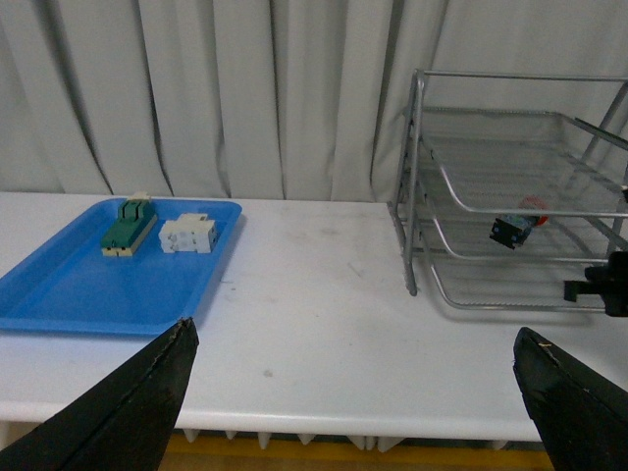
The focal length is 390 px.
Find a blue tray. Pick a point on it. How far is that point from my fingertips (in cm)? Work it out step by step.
Where the fingertips would meet: at (347, 323), depth ≈ 10.2 cm
Blue tray: at (59, 295), depth ≈ 51.6 cm
Forward = object depth - fingertip depth = 51.6 - 10.2 = 41.4 cm
Right of the fingertips ≈ -34.7 cm
Down from the fingertips ≈ 5.1 cm
Straight-line distance = sqrt(forward^2 + right^2 + down^2) = sqrt(41.4^2 + (-34.7)^2 + 5.1^2) = 54.3 cm
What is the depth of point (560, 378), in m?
0.081
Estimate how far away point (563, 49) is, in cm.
60.0
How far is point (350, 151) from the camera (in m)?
0.689
